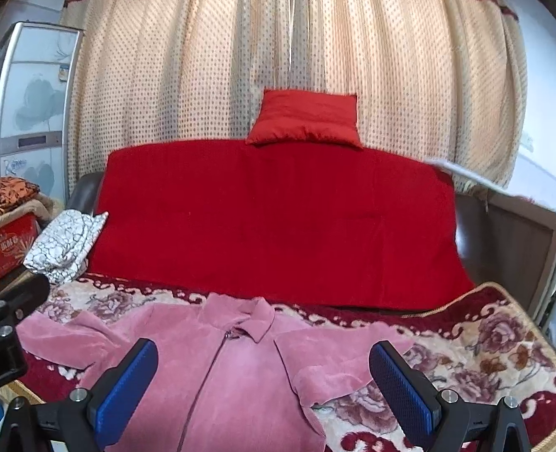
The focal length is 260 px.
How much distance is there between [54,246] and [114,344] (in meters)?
0.56

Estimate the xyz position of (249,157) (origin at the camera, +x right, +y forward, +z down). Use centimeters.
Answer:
(-9.5, 85.9, -24.0)

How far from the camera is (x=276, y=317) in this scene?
0.52m

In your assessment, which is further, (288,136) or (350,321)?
(288,136)

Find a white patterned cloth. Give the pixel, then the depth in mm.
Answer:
(66, 246), 666 mm

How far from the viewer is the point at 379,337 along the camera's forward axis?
51.6 cm

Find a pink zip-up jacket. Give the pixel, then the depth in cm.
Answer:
[240,388], 33.6 cm

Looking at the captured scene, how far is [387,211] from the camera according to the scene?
76.2cm

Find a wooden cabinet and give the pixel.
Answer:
(514, 238)

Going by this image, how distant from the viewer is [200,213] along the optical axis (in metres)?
0.80

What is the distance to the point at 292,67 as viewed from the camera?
3.358 feet

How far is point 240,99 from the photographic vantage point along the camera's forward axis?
3.386 feet

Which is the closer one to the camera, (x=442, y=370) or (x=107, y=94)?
(x=442, y=370)

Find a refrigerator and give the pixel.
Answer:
[33, 109]

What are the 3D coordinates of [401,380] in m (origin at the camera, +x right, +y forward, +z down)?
(0.048, 0.075, 0.056)

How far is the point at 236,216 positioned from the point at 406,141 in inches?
31.64

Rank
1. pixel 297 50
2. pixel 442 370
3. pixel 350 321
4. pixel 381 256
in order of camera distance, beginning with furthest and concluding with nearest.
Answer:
pixel 297 50 → pixel 381 256 → pixel 350 321 → pixel 442 370

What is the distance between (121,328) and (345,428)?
47.1 centimetres

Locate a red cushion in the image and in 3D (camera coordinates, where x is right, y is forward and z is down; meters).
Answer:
(305,118), at (0.106, 0.905, -0.412)

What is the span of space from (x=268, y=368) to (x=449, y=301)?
2.035ft

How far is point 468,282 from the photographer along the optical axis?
65.1 cm

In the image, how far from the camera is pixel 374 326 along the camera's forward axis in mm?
556

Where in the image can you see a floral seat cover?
(498, 346)
